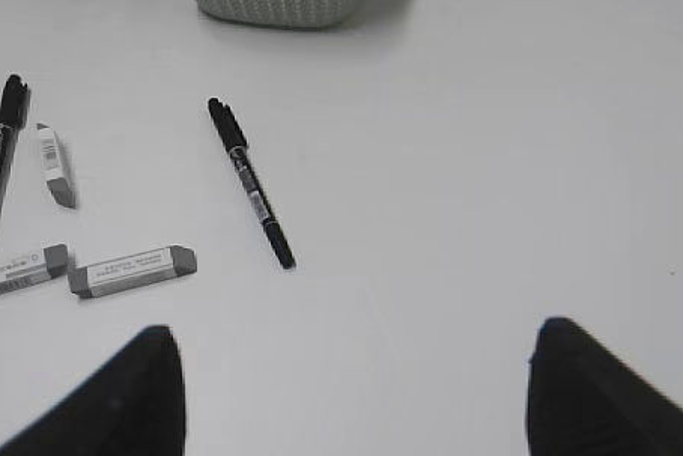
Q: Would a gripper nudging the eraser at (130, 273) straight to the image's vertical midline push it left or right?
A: Right.
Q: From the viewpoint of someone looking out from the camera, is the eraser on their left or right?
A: Left.
